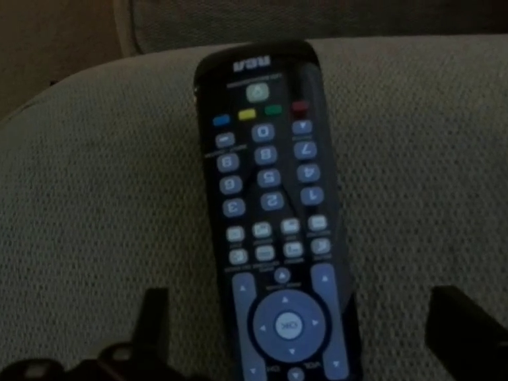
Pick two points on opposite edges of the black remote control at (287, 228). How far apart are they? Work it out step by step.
Real span ~ 4.7 cm
Edge pixels: (212, 240), (340, 220)
Span in pixels = sqrt((340 - 212)**2 + (240 - 220)**2) = 130 px
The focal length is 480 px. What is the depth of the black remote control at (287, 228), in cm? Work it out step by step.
Distance from the camera = focal length * real span / span in pixels = 480 * 4.7 / 130 = 17.4 cm
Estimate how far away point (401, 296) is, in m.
0.191
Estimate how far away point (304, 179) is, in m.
0.177
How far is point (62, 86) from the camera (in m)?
0.280
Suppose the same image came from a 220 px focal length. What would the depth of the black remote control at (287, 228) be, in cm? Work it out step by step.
Distance from the camera = focal length * real span / span in pixels = 220 * 4.7 / 130 = 8.0 cm
